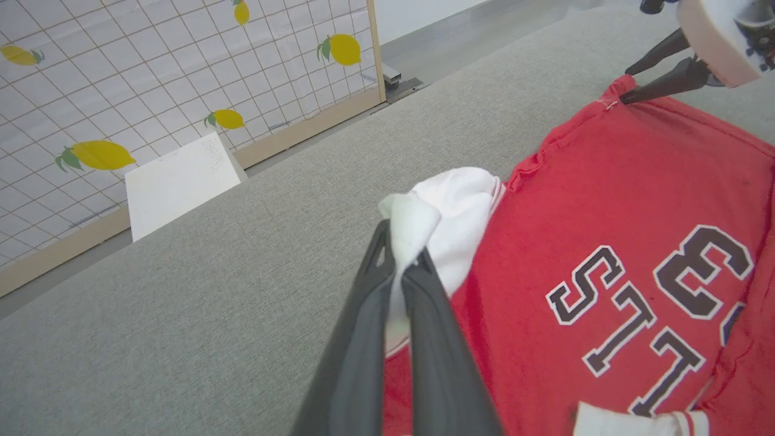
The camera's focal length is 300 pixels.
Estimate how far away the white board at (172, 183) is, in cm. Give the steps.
Real span: about 23.3 cm
Opposite edges: (128, 209), (229, 152)
Span in pixels = sqrt((229 - 128)^2 + (209 - 152)^2) = 116 px
Depth = focal length * real span / span in pixels = 300 * 23.3 / 116 = 60.3 cm
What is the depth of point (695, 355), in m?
0.169
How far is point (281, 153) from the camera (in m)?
0.862
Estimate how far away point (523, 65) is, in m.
0.376
